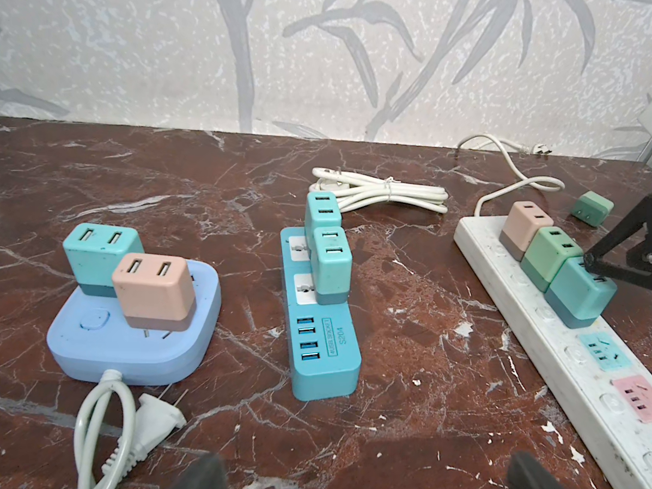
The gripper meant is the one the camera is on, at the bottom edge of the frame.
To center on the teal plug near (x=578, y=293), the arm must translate right.
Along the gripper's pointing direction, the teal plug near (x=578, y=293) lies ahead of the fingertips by 8.2 in.
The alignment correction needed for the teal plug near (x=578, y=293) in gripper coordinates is 7.3 in right and 2.9 in down.
